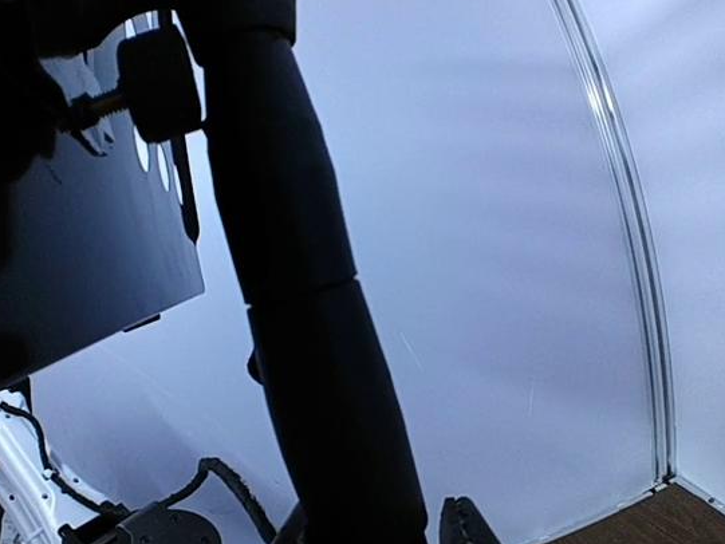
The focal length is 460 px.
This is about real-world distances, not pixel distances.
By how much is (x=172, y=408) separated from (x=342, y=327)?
584mm

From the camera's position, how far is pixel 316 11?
1.808 feet

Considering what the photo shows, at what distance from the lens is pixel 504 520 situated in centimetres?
57.6

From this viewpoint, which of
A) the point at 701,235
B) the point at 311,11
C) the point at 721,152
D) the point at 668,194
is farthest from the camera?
the point at 311,11

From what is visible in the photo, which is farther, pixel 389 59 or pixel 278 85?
pixel 389 59

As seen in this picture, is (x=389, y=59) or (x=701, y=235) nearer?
(x=701, y=235)

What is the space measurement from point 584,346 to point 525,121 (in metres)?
0.319

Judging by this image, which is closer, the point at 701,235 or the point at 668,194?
the point at 701,235

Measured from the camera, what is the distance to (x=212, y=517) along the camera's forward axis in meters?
0.568

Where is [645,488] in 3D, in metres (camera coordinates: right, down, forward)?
(0.441, 0.341, 0.562)

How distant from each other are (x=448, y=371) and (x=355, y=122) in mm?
339

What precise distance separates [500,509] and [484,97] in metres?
0.578

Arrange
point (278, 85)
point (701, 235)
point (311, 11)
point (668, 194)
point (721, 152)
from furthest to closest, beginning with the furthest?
point (311, 11) → point (668, 194) → point (701, 235) → point (721, 152) → point (278, 85)

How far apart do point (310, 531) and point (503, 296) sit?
53.5 cm

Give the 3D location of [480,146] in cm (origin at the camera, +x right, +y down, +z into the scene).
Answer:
(15.2, -16.3, 56.1)

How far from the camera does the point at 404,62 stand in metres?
0.556

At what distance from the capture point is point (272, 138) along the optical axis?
0.066 m

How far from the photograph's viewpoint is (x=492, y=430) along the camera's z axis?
1.880ft

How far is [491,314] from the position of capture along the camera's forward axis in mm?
569

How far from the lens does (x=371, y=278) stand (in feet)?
1.845

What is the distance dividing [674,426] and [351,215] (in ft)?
1.878

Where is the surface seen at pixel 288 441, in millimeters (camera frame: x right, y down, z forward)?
(-12, 27, 68)

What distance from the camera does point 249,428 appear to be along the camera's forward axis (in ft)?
1.849
